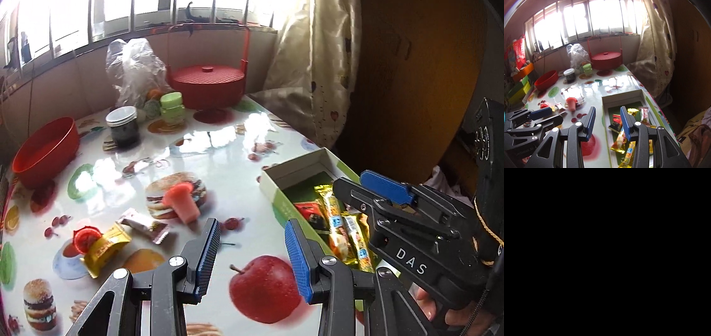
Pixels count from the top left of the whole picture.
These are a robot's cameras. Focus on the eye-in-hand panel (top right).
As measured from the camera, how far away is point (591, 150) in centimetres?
15.7

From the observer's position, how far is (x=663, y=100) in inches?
22.62

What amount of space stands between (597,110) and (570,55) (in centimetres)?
46.3

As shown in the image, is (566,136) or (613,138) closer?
(566,136)

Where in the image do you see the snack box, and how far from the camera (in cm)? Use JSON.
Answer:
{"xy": [620, 95], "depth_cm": 26.8}

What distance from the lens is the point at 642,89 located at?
0.848ft

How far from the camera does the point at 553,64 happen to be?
1.966 feet

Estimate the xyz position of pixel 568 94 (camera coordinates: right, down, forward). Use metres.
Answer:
(-0.191, 0.031, 0.353)

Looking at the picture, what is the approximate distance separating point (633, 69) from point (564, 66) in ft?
2.08

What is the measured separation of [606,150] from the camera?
15.5cm

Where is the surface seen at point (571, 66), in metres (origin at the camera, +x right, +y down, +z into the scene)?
(-0.243, -0.144, 0.489)

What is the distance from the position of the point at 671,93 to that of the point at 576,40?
42.62 inches

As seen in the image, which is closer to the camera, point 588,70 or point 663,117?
point 663,117

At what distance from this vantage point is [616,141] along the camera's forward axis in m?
0.16

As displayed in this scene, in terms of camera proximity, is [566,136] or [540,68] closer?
[566,136]

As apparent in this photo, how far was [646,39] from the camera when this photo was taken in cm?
55.5

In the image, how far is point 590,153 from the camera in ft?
0.49

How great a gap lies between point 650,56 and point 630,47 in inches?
8.30
